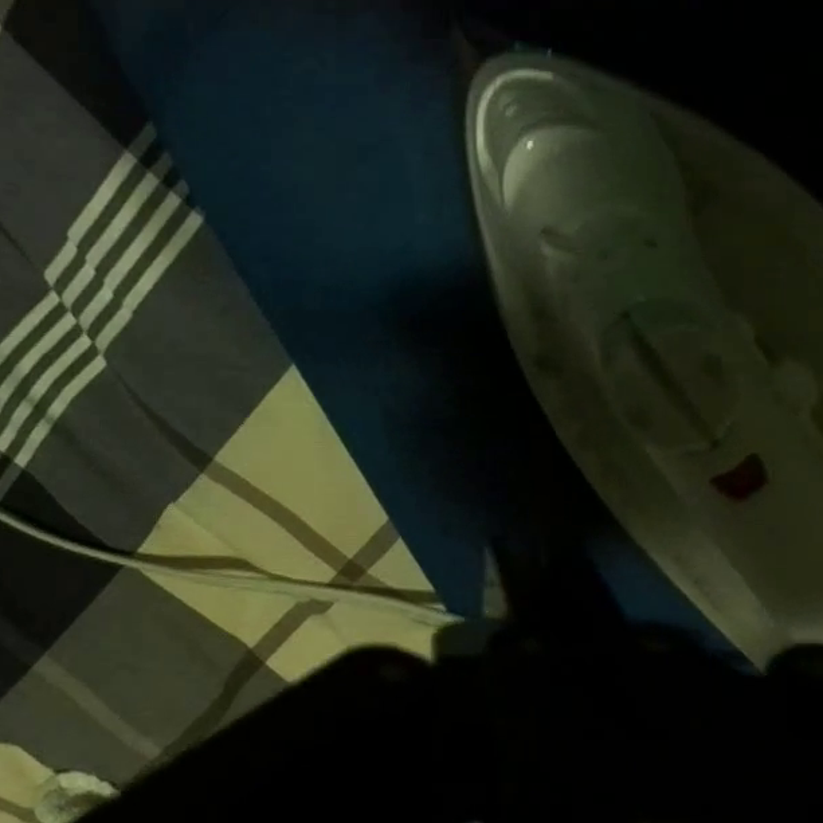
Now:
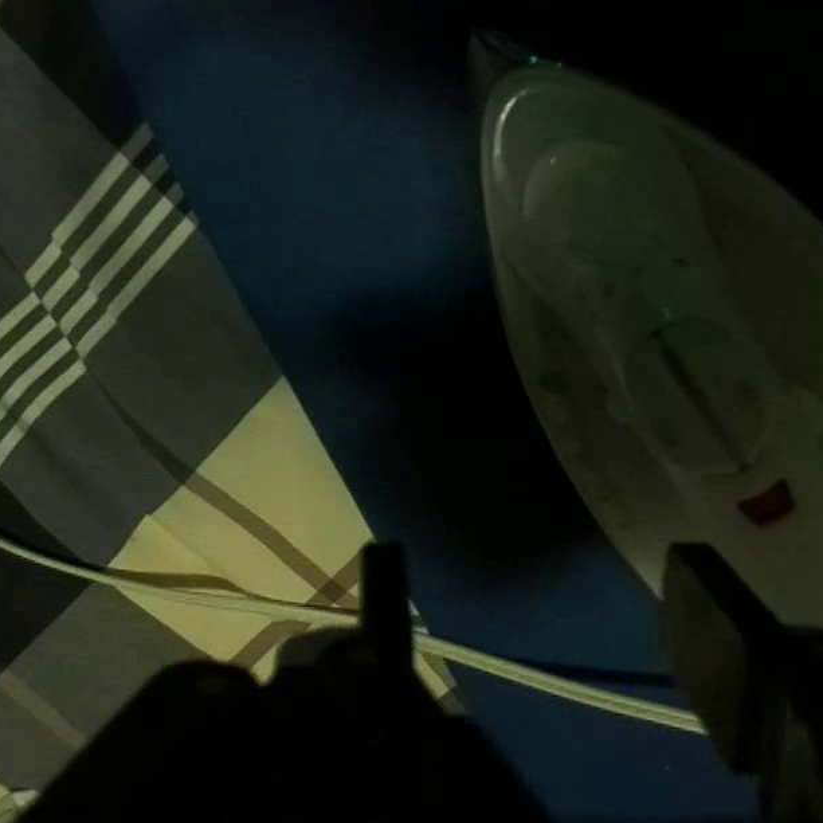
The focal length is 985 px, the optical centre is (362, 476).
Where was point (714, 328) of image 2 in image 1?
[684, 306]
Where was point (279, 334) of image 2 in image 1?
[289, 323]
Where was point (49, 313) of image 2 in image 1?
[68, 310]
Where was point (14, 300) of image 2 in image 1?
[35, 298]
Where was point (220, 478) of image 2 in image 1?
[237, 465]
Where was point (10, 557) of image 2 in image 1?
[42, 547]
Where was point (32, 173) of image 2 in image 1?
[47, 177]
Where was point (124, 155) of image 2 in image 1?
[131, 153]
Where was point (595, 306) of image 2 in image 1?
[570, 289]
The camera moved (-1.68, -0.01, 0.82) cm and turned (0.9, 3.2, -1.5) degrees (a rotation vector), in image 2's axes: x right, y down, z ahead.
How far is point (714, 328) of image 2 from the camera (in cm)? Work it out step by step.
Match in image 1: (684, 306)
Lens distortion: small
Without the rotation = (684, 306) rotated by (-0.9, -3.2, 1.5) degrees = (627, 332)
Disparity in x = 627 - 714 = -87 px
Pixels from centre = 627 - 362 = 265 px
Depth = (focal length * move right - pixels from centre * move ahead) / disparity = (985 * (-1.68) - 265 * 0.82) / (-87) = (-1654.8 - 217.3) / (-87) = -1872.1 / (-87) = 21.5 cm
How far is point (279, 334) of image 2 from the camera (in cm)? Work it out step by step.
Match in image 1: (289, 323)
Lens distortion: small
Without the rotation = (289, 323) rotated by (-0.9, -3.2, 1.5) degrees = (237, 335)
Disparity in x = 237 - 279 = -42 px
Pixels from centre = 237 - 362 = -125 px
Depth = (focal length * move right - pixels from centre * move ahead) / disparity = (985 * (-1.68) - (-125) * 0.82) / (-42) = (-1654.8 - (-102.5)) / (-42) = -1552.3 / (-42) = 37.0 cm
